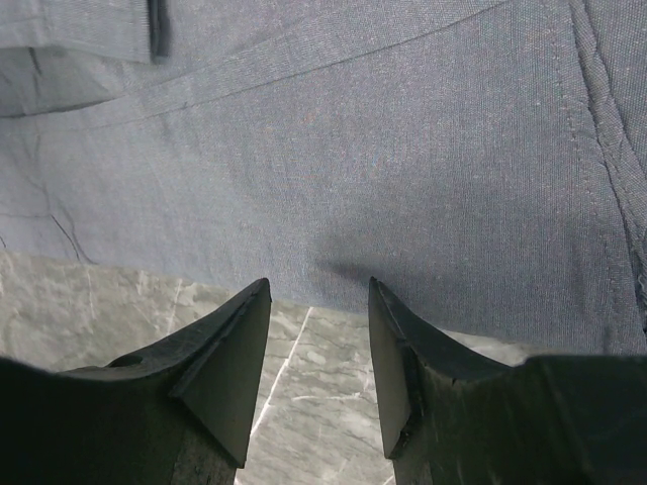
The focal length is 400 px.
(1) Is the gripper to the left of the grey cloth located at x=443, y=149 in the image? (Y/N)
Solution: Y.
(2) Along the direction of approach, how far does the grey cloth located at x=443, y=149 lie ahead of the tips? No need to be exact. Reply in plain English.
Solution: It's 2 centimeters.
